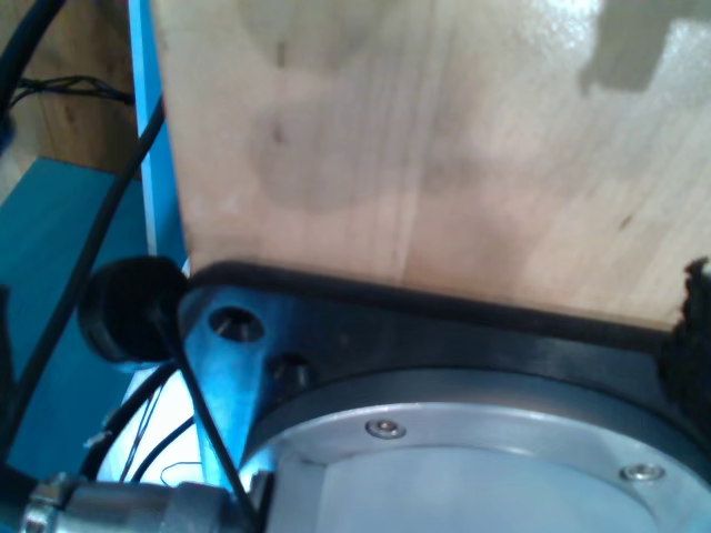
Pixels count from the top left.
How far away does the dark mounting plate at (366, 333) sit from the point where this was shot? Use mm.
142 mm

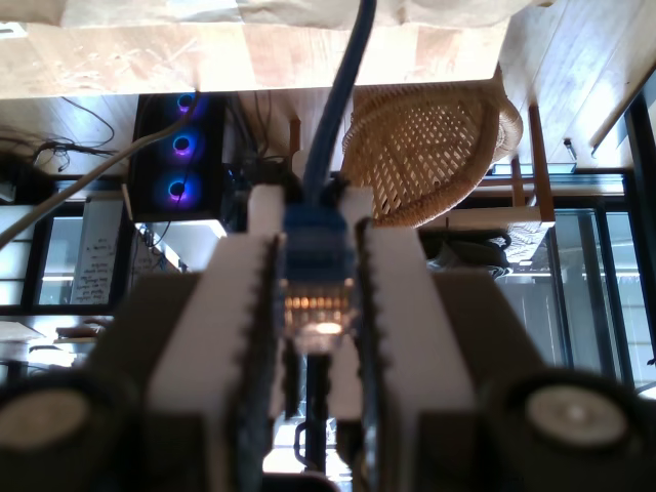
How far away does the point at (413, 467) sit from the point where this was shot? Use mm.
62 mm

